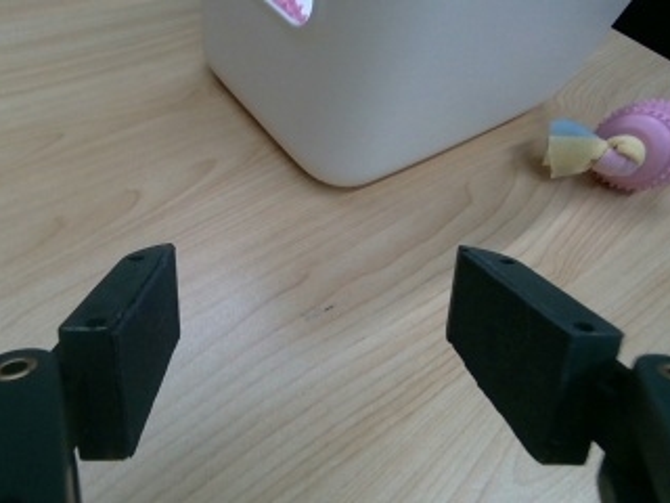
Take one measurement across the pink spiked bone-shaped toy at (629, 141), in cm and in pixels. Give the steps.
Real size: about 5.4 cm
Edge pixels: (629, 105), (629, 191)
Size in the image = 191 - 105 = 86 px
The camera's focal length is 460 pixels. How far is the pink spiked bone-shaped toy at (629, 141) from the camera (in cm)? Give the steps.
Distance = focal length * real size / size in the image = 460 * 5.4 / 86 = 28.9 cm
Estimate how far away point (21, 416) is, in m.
0.055
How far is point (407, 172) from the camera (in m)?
0.293
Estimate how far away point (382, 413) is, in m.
0.202
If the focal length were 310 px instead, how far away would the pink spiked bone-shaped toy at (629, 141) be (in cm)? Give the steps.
Distance = focal length * real size / size in the image = 310 * 5.4 / 86 = 19.5 cm
